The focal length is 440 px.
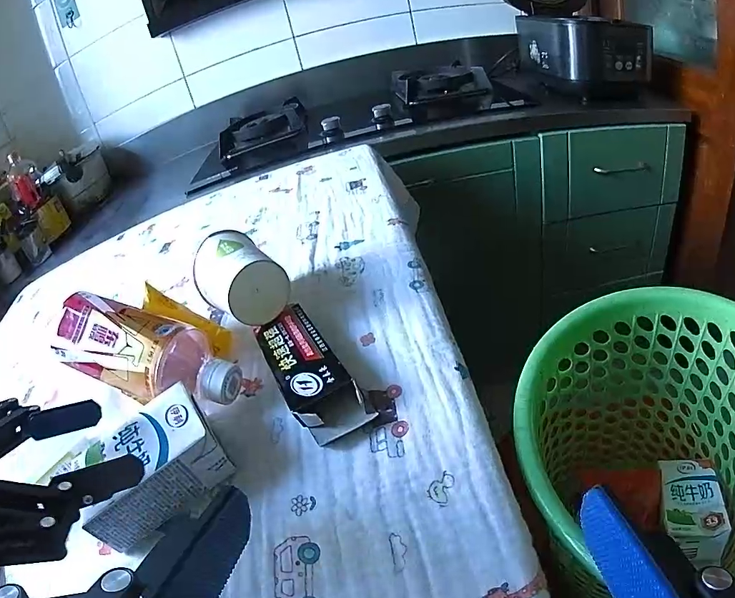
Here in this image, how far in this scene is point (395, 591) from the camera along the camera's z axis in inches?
6.94

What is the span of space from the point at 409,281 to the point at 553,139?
0.598 m

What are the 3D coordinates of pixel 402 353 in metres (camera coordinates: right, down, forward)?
(0.024, 0.038, 0.304)

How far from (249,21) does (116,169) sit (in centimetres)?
58.2

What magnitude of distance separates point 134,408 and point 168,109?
109.9cm

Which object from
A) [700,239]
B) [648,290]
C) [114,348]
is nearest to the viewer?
[114,348]

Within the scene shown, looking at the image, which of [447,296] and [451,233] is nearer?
[451,233]

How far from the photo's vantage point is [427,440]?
0.242 m

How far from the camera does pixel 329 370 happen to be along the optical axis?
281 millimetres

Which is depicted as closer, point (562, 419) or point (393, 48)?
point (562, 419)

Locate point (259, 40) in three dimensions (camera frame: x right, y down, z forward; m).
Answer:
(-0.312, -0.729, 1.052)

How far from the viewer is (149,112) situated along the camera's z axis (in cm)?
111.4

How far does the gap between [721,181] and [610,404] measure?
771 millimetres

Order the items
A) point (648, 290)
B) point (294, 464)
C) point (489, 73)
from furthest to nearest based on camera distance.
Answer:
point (489, 73) → point (648, 290) → point (294, 464)

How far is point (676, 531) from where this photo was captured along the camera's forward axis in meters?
0.270

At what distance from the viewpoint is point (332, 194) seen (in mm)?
565

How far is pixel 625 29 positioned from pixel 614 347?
30.33 inches

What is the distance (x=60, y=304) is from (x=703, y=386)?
0.848 metres

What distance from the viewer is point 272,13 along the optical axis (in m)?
1.009

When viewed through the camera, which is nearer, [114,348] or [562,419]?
[114,348]

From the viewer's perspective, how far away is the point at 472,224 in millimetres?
873

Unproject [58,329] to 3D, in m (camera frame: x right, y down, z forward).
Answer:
(-0.258, 0.013, 0.302)

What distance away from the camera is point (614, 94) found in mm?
776
